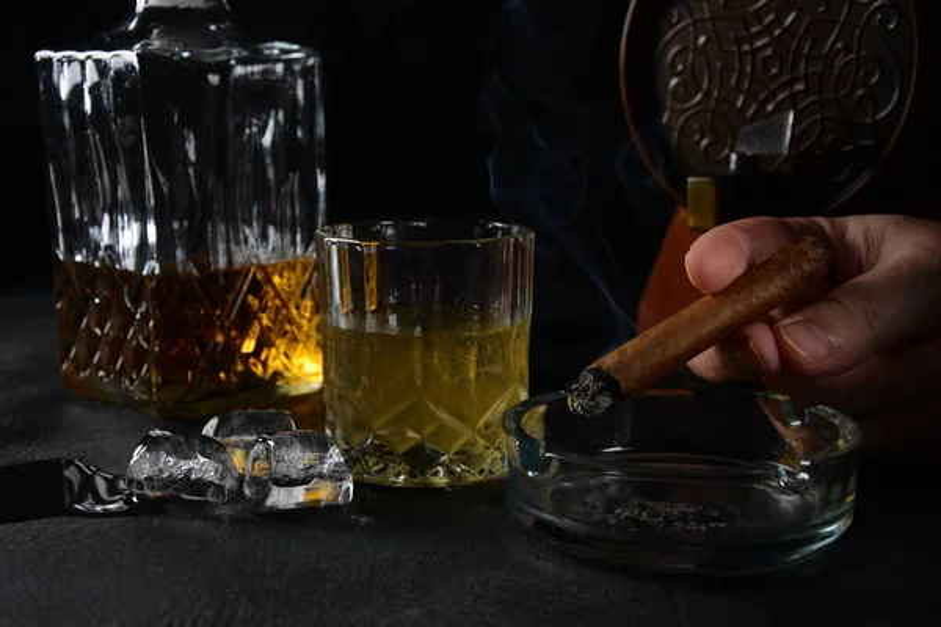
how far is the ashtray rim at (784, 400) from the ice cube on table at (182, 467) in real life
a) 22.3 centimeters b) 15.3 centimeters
a
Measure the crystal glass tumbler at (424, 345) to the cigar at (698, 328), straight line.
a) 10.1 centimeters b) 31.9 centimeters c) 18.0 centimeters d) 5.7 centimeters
a
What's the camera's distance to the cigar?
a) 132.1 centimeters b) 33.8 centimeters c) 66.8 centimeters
c
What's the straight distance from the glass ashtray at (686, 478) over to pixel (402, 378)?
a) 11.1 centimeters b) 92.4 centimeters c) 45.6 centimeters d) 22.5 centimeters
a
